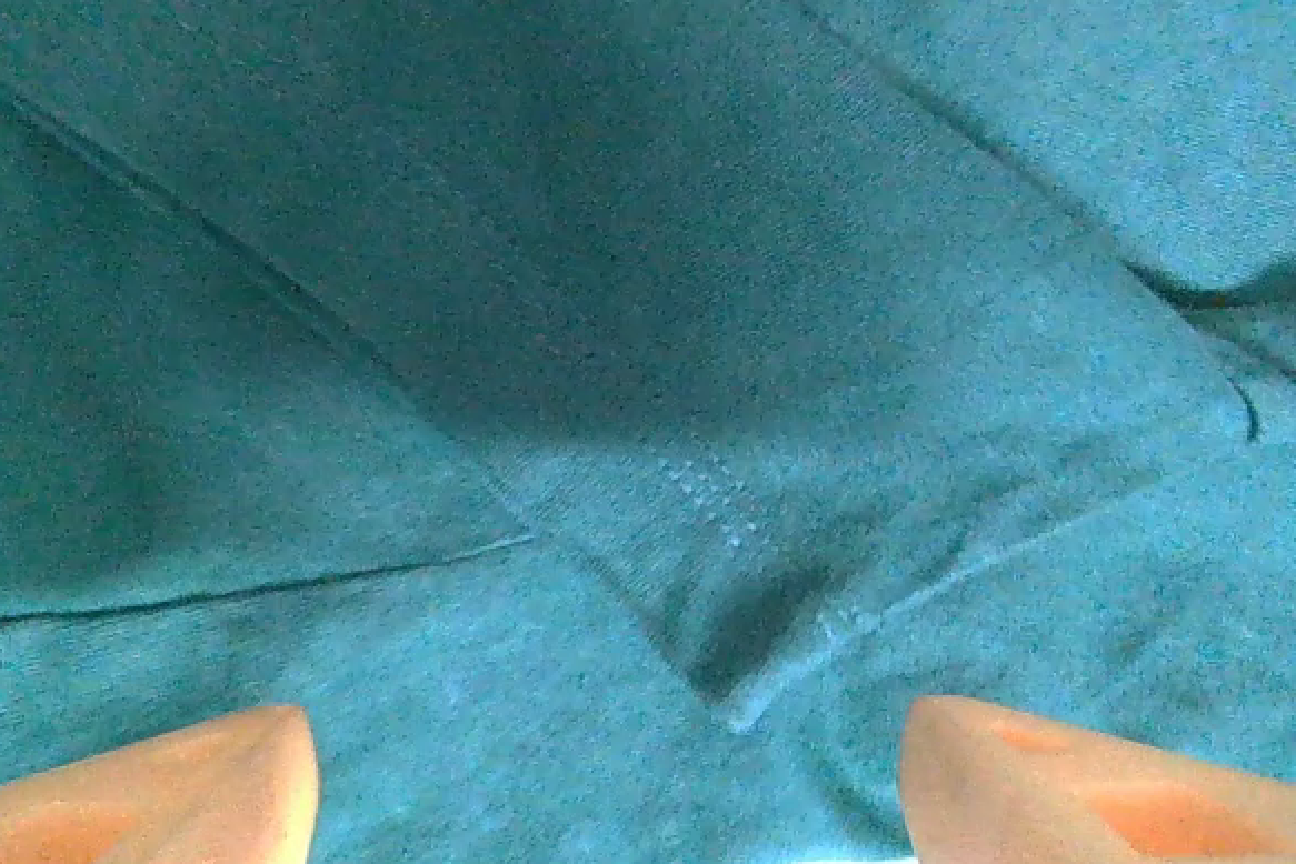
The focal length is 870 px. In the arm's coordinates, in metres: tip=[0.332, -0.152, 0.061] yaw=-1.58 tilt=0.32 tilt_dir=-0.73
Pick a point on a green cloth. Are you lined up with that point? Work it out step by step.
Green cloth: pixel (443, 327)
Where the gripper would land: (551, 596)
Gap right in the picture ~ -0.014 m
Gap up in the picture ~ 0.042 m
Picture right, in the arm's axes = (cos(yaw), sin(yaw)) = (cos(-1.58), sin(-1.58)) = (-0.009, -1.000)
Picture up, in the arm's axes = (-sin(yaw), cos(yaw)) = (1.000, -0.009)
Move = gap right * picture right + gap up * picture up = -0.014 * (-0.009, -1.000) + 0.042 * (1.000, -0.009) = (0.042, 0.014) m
Goal = tip + move = (0.332, -0.152) + (0.042, 0.014) = (0.374, -0.138) m
Length of the move = sqrt(0.042**2 + 0.014**2) = 0.044 m
Lined up (within 0.02 m)? 0.044 >= 0.02, so no
